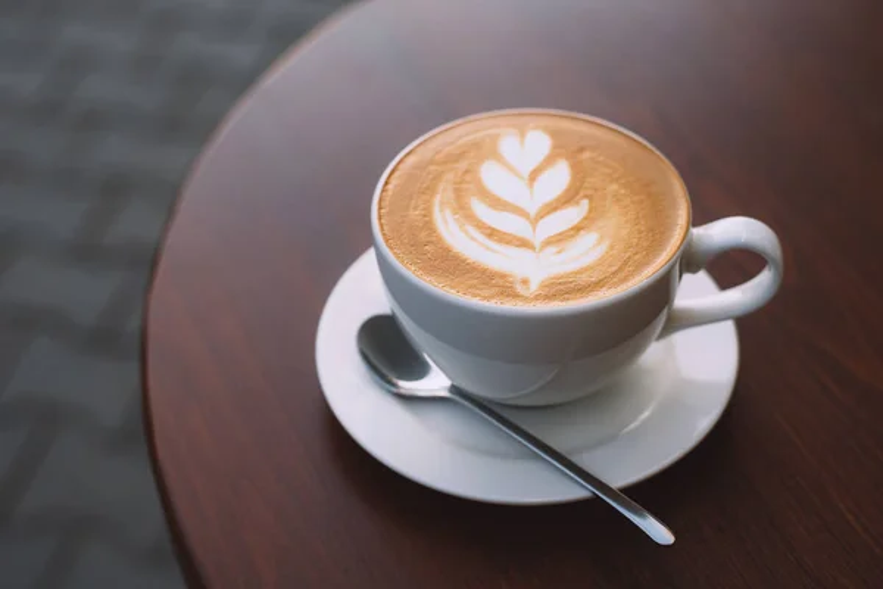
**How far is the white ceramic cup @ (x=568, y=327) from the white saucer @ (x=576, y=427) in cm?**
They're about 4.9cm apart.

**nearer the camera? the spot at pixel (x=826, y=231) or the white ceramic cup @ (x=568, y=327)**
The white ceramic cup @ (x=568, y=327) is closer.

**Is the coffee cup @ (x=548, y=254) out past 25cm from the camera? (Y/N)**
Y

